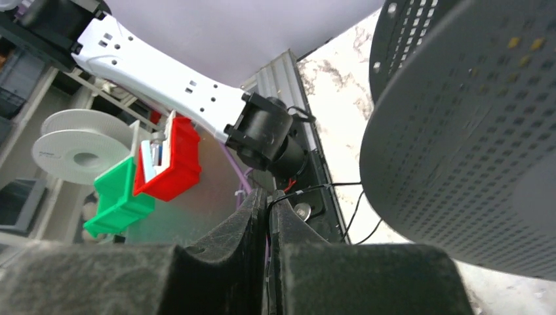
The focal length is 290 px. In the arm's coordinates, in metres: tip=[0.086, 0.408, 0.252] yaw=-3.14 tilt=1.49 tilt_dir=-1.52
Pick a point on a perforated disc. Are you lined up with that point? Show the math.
Perforated disc: at (459, 131)
Going straight down, the gripper lands at: (391, 279)
Offset right in the image ≈ 0.086 m
Offset up in the image ≈ -0.016 m, after correcting for the viewing angle (in raw pixels, the point is above the landing spot)
Image right, in the arm's axes = (cos(yaw), sin(yaw)) = (cos(-3.14), sin(-3.14)) = (-1.000, -0.002)
Image up, in the arm's axes = (-sin(yaw), cos(yaw)) = (0.002, -1.000)
Move = offset right × image right + offset up × image up = 0.086 × (-1.000, -0.002) + (-0.016) × (0.002, -1.000) = (-0.086, 0.016) m
Target = tip + move = (0.086, 0.408) + (-0.086, 0.016) = (0.000, 0.424) m
Length of the move = √((-0.086)² + 0.016²) = 0.087 m
Lined up (within 0.02 m)? 0.087 ≥ 0.02, so no
